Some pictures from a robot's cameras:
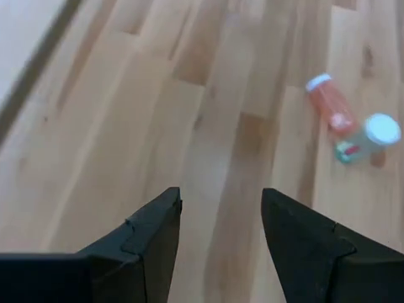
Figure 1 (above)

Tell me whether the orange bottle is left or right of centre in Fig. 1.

right

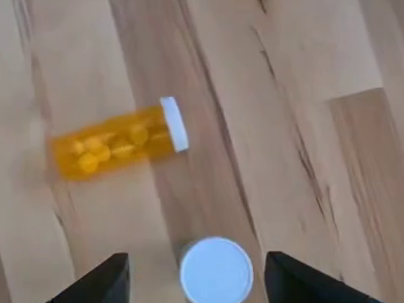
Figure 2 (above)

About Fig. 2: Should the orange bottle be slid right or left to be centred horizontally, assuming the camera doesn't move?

right

